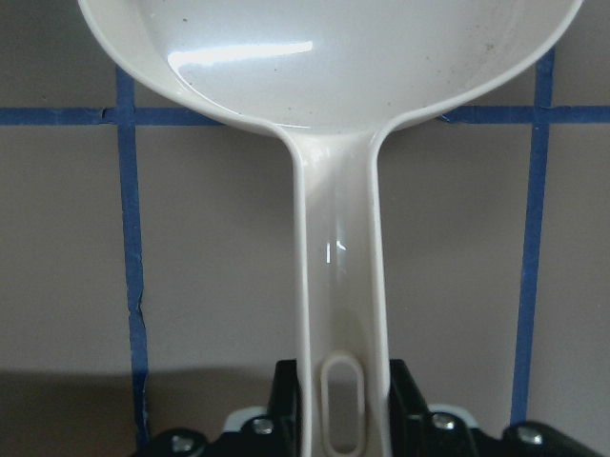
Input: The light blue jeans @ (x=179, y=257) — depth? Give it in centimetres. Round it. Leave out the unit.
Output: not in view
Input: Find the real distance, not the image one, between the surface at (x=88, y=141) and the surface at (x=40, y=225). Give it in centimetres. Round it. Leave out the unit.
Output: 6
Input: Find the dustpan and give the pixel.
Output: (x=334, y=57)
Input: In this photo, does the surface at (x=566, y=224) lie less than 42 cm from the point the shot was taken from?
Output: yep
